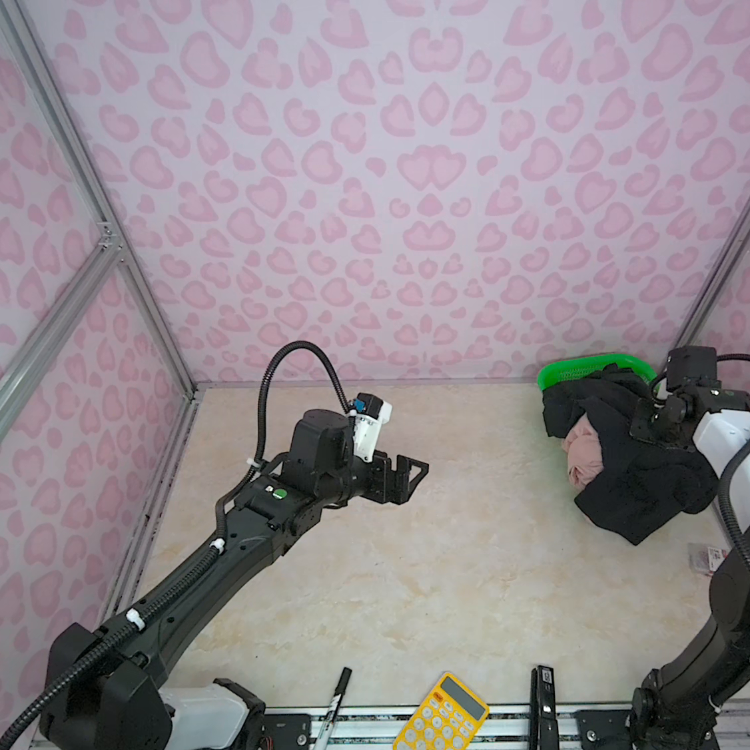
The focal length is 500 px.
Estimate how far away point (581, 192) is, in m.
0.924
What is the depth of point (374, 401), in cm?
68.9
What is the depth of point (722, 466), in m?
0.580
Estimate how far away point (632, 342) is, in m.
1.177
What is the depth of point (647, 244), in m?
0.992
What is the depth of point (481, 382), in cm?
123.9
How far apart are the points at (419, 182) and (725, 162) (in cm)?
53.7
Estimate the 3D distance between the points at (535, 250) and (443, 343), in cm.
28.7
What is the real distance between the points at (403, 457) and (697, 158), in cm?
75.2
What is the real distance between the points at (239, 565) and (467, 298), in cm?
78.2
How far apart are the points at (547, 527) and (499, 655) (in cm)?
26.8
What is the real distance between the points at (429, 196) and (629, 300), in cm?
50.6
